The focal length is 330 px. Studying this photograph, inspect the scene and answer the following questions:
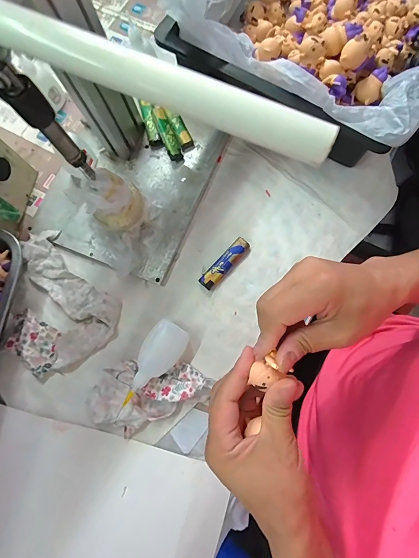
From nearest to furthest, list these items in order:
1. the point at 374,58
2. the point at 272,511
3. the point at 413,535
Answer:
the point at 413,535
the point at 272,511
the point at 374,58

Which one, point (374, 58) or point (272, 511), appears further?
point (374, 58)

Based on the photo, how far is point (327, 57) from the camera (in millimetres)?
381

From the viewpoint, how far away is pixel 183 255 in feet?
1.458

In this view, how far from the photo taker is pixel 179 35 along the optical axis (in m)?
0.398

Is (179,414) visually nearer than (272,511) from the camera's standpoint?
No

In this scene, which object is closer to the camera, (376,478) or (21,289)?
(376,478)

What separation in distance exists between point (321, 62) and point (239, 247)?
237 mm

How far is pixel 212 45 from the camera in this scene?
1.234 ft

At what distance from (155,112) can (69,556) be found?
56.6cm

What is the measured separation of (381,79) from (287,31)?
13.4 cm

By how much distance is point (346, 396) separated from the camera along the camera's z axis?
39.7cm

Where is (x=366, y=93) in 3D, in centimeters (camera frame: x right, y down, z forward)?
(19.4, -22.9, 39.1)

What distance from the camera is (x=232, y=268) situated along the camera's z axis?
42.9 cm

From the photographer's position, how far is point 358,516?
25.6 cm

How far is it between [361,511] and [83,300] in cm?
36.1

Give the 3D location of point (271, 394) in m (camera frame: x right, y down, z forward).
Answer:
(0.048, 0.087, 0.255)

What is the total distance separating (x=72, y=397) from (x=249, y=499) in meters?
0.251

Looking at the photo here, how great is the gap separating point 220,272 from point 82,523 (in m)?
0.352

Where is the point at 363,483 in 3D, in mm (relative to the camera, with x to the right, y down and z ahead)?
(125, 165, 271)

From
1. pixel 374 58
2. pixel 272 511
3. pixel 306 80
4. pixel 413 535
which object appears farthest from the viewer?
pixel 374 58

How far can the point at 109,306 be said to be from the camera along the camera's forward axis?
427 millimetres

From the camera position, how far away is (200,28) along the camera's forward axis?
372mm
